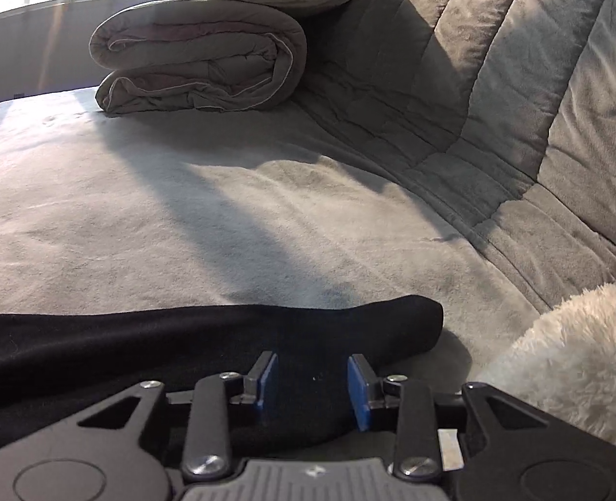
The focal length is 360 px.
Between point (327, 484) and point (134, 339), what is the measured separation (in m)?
0.180

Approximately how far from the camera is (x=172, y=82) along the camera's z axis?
724 mm

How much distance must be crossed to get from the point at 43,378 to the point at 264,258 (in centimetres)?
19.2

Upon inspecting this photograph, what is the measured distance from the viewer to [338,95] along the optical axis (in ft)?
2.327

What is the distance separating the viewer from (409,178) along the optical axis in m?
0.430

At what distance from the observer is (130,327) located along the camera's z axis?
0.208 meters

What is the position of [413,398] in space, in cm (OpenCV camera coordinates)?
(2.6, 3.6, 8.1)

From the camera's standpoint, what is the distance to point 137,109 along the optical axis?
713 mm

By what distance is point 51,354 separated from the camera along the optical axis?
171 millimetres

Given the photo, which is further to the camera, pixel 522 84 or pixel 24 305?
pixel 522 84

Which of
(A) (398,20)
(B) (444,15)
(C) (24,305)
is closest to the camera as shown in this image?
(C) (24,305)

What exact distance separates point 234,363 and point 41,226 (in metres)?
0.260

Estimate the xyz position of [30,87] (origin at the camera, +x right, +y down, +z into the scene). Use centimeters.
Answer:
(-178.2, -108.7, 165.9)

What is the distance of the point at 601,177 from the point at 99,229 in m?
0.473

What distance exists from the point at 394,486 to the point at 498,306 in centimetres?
24.8

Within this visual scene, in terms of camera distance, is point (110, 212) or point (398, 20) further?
point (398, 20)

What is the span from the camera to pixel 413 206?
15.01 inches

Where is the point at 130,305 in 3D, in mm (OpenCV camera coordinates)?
(-124, 37, 230)

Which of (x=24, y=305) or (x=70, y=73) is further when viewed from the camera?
(x=70, y=73)

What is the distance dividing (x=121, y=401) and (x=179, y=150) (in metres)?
0.481

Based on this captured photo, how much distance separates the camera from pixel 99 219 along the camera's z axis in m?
0.318

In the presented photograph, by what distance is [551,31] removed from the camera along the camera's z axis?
0.292 metres

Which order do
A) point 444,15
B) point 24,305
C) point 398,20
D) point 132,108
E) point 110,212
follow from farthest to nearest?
point 132,108
point 398,20
point 444,15
point 110,212
point 24,305
